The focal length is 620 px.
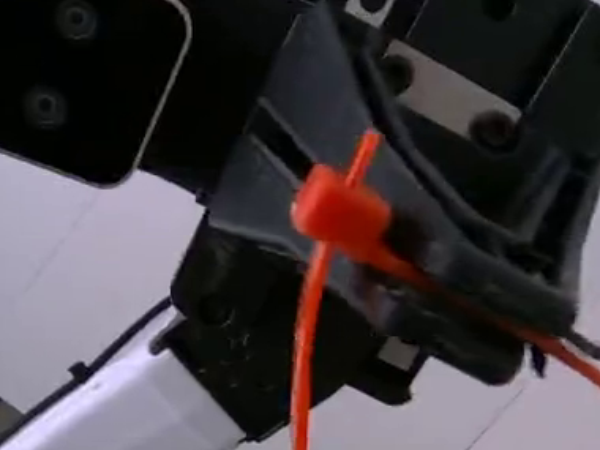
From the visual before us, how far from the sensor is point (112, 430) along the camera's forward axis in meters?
0.241

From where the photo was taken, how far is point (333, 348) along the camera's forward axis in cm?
15.3

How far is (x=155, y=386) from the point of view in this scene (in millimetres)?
231

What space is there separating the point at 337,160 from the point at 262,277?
0.190 feet

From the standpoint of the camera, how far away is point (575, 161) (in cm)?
11.7

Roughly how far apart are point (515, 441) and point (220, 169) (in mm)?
732

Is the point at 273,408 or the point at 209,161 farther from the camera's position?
the point at 273,408

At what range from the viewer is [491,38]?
13.0 cm

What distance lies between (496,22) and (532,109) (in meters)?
0.020

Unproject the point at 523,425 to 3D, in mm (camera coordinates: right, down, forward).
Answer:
(286, 256, 767)

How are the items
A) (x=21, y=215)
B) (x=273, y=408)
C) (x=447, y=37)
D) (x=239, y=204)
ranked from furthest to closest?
(x=21, y=215), (x=273, y=408), (x=447, y=37), (x=239, y=204)

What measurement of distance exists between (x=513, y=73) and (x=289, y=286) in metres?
0.065

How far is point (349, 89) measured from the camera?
8.8cm

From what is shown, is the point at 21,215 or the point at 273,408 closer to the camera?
the point at 273,408

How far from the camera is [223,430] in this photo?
229 mm

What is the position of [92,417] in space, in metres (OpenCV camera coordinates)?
(-0.084, 0.078, 0.243)

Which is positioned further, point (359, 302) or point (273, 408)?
point (273, 408)

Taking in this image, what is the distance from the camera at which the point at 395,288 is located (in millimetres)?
58

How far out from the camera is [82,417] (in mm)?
245

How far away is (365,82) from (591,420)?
0.703 meters

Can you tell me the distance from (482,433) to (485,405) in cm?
4.1

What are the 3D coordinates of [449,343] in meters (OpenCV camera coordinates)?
(0.014, 0.011, 0.057)

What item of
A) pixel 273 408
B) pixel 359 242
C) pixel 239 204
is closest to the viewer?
pixel 359 242
